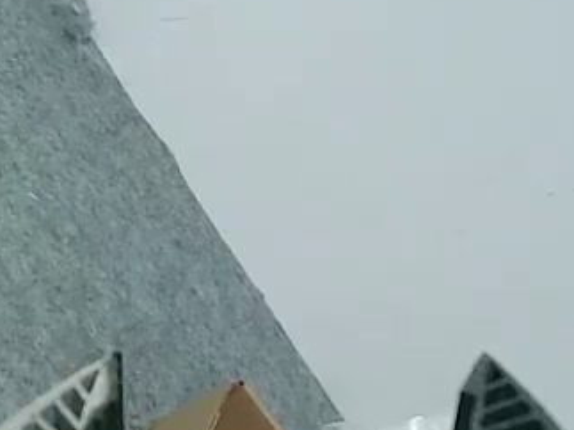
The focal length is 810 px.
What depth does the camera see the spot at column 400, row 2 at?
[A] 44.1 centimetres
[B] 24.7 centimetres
[A] 44.1 centimetres

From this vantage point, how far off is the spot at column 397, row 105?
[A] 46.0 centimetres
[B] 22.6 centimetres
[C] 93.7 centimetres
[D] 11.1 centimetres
[A] 46.0 centimetres

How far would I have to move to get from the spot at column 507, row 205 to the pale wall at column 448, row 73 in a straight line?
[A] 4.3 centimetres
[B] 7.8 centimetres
[B] 7.8 centimetres

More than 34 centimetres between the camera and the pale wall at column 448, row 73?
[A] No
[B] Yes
[B] Yes

